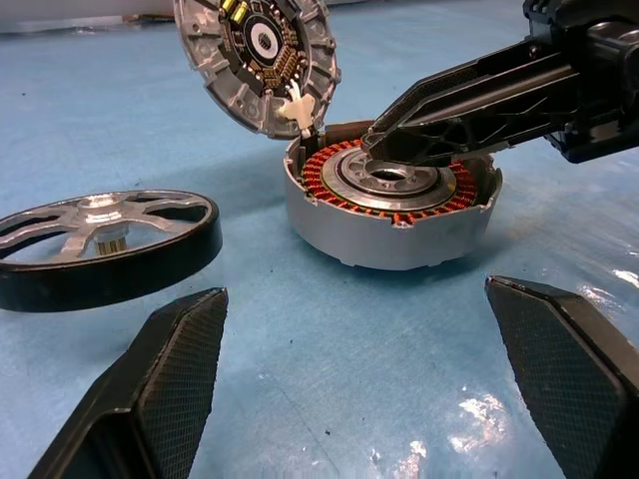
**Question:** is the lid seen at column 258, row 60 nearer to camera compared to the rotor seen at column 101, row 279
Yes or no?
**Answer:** no

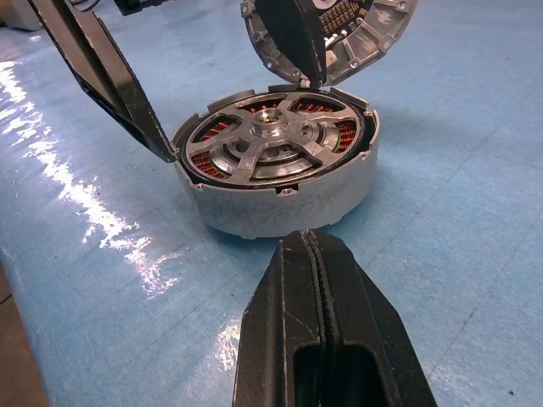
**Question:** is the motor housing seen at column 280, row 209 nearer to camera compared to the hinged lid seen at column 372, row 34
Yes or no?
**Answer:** yes

